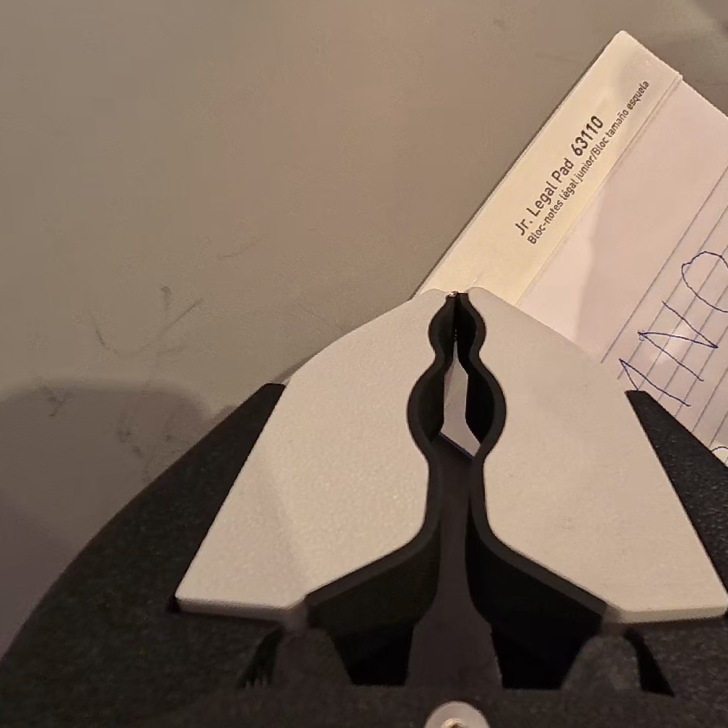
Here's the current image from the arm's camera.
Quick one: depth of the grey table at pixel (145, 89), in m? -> Roughly 0.152 meters.
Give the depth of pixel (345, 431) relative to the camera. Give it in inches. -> Roughly 3.5 inches.
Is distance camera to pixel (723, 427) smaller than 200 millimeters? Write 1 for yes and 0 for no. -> 1
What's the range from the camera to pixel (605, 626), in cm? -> Roughly 6.1 centimeters.
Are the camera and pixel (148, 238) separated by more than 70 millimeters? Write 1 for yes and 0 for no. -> 1
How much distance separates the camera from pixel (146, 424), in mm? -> Roughly 145 millimeters.
